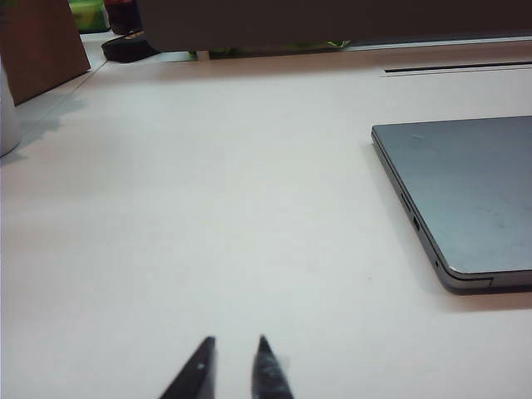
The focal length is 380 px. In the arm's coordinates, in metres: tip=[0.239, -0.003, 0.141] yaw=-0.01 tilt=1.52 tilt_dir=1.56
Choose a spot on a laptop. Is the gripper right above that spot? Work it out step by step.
Laptop: pixel (474, 190)
Going straight down, the gripper lands: below the picture
Error right in the picture ≈ 0.170 m
Error up in the picture ≈ 0.214 m
Picture right, in the arm's axes = (cos(yaw), sin(yaw)) = (cos(-0.01), sin(-0.01)) = (1.000, -0.010)
Picture up, in the arm's axes = (-sin(yaw), cos(yaw)) = (0.010, 1.000)
Move = error right * picture right + error up * picture up = 0.170 * (1.000, -0.010) + 0.214 * (0.010, 1.000) = (0.172, 0.212) m
Target = tip + move = (0.239, -0.003) + (0.172, 0.212) = (0.411, 0.209) m
Length of the move = sqrt(0.172^2 + 0.212^2) = 0.273 m
Lined up (within 0.02 m)? 0.273 >= 0.02, so no
